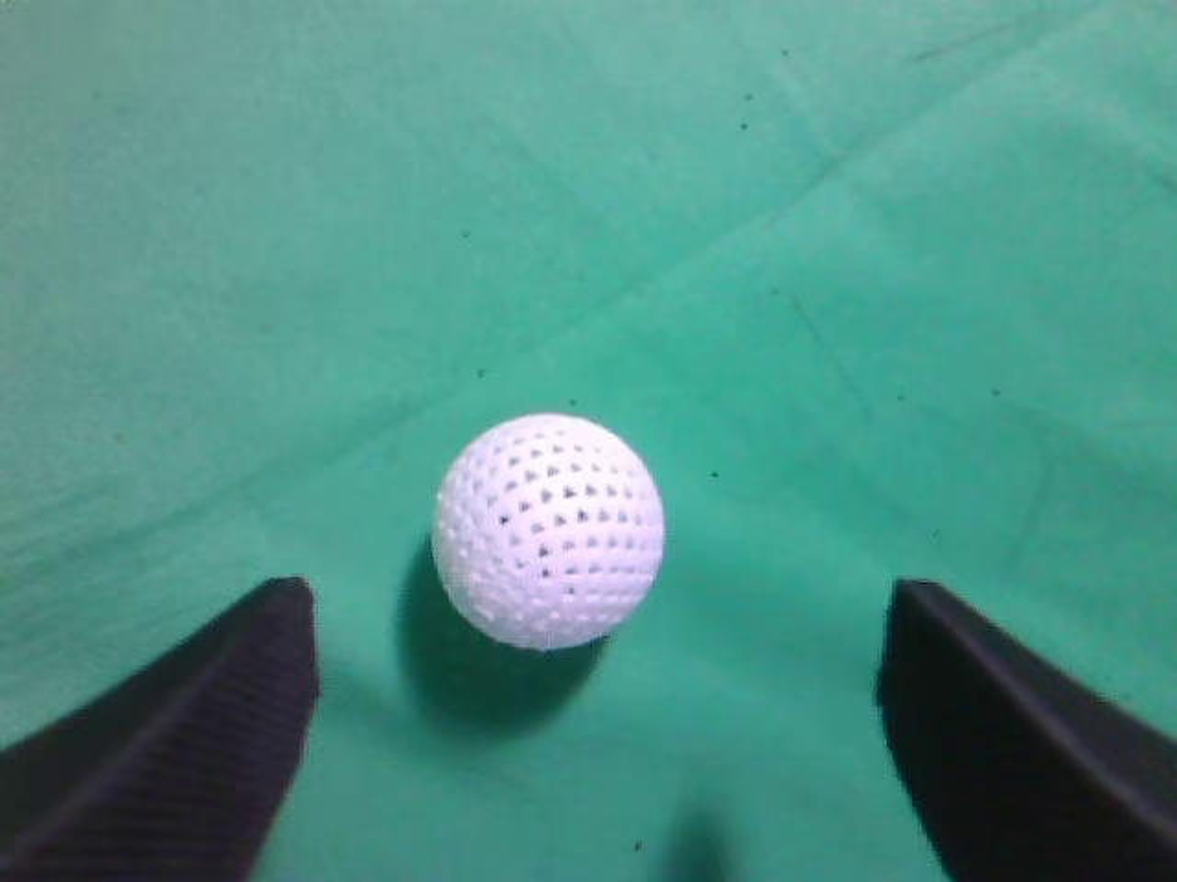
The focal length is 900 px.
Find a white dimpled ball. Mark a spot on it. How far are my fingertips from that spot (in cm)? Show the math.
Where the fingertips would meet: at (605, 647), depth ≈ 12.0 cm
White dimpled ball: at (548, 528), depth ≈ 13.8 cm
Ahead = object depth - fingertip depth = 13.8 - 12.0 = 1.8 cm
Right of the fingertips ≈ -0.8 cm
Down from the fingertips ≈ -1.4 cm
Distance = √(ahead² + right² + down²) = √(1.8² + (-0.8)² + (-1.4)²) = 2.4 cm
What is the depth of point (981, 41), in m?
0.194
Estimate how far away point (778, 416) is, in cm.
18.5
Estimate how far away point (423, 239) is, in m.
0.181
